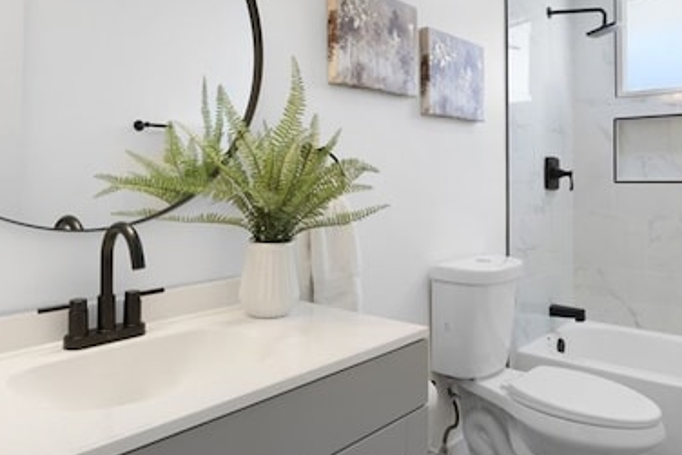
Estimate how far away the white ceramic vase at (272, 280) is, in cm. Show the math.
Edge pixels: (269, 242), (269, 319)
True span: about 17.6 cm
Span in the image = 319 - 242 = 77 px
Focal length: about 570 px
Distance = focal length * true span / span in the image = 570 * 17.6 / 77 = 130.3 cm
